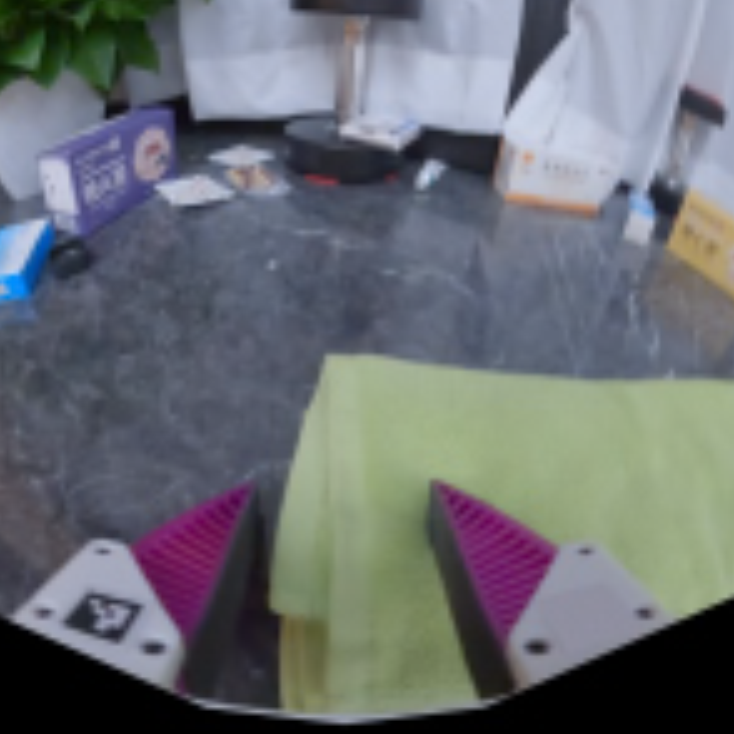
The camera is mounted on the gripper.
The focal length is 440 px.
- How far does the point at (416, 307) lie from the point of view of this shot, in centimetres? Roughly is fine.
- Around 34 centimetres.
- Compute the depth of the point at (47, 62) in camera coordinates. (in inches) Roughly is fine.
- The camera is 11 inches from the point at (47, 62).
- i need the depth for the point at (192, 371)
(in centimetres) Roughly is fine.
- It's roughly 27 centimetres from the lens.
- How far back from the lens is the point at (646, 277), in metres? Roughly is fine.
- Estimated at 0.44 metres.
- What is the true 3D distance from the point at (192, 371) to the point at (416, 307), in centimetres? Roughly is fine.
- I get 18 centimetres.
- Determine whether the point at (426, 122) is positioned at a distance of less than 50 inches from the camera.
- Yep
